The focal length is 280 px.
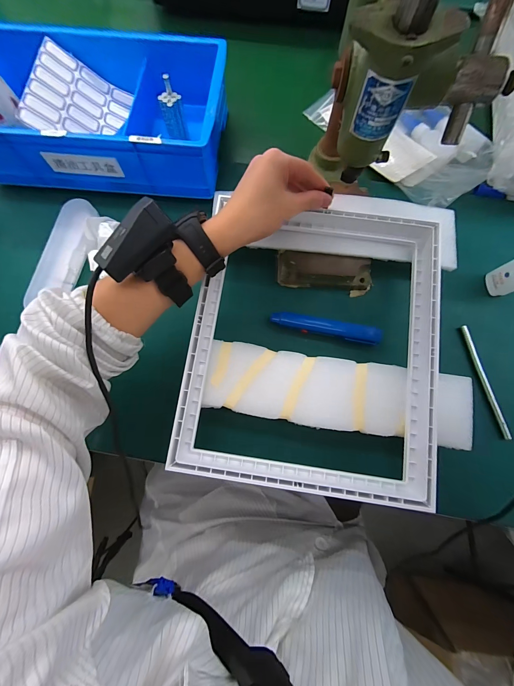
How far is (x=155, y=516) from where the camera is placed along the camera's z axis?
484 mm

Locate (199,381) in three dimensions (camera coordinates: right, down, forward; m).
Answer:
(-0.068, 0.045, 0.326)

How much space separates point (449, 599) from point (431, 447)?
2.847 feet

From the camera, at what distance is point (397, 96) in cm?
19.8

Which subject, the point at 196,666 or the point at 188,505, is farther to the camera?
the point at 188,505

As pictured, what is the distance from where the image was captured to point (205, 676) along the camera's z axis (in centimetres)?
18.2

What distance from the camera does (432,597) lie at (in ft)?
2.634

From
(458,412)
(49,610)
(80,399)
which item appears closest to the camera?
(49,610)

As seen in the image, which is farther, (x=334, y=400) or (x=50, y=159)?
(x=50, y=159)

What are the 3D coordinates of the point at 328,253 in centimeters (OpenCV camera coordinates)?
(9.4, -11.7, 36.6)

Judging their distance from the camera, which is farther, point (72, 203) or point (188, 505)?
point (188, 505)

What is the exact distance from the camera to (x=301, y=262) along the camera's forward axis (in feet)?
1.218

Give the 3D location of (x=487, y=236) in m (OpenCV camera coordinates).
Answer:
(0.321, -0.148, 0.389)

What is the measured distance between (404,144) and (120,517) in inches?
32.19

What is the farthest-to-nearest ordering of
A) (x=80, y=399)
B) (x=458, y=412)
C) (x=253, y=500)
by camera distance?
1. (x=253, y=500)
2. (x=458, y=412)
3. (x=80, y=399)

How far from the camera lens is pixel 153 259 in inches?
9.59

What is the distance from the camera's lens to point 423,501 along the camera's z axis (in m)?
0.285

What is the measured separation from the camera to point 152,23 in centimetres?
53.8

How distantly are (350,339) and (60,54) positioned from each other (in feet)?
1.860

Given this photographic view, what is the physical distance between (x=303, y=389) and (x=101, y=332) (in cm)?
21.9

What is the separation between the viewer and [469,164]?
0.428 metres

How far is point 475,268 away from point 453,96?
0.258m

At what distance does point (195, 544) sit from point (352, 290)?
44.0 centimetres
